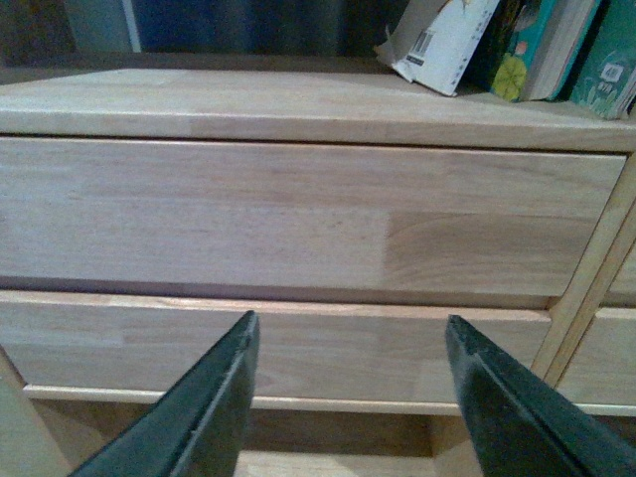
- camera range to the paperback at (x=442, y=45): 34.4 cm
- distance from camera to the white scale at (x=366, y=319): White scale not visible
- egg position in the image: Not in view
